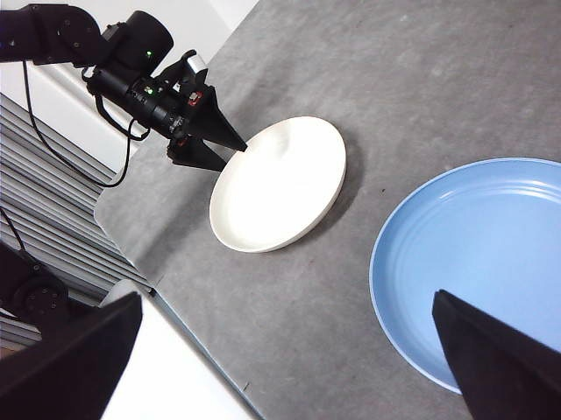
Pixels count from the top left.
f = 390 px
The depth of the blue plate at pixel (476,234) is 33.9 cm.
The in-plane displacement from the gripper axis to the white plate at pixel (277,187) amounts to 1.3 cm left and 8.6 cm down.
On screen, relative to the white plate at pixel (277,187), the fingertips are lower.
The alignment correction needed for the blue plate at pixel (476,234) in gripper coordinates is 16.0 cm right and 7.0 cm down.
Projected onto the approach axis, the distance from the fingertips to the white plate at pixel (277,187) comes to 38.0 cm.
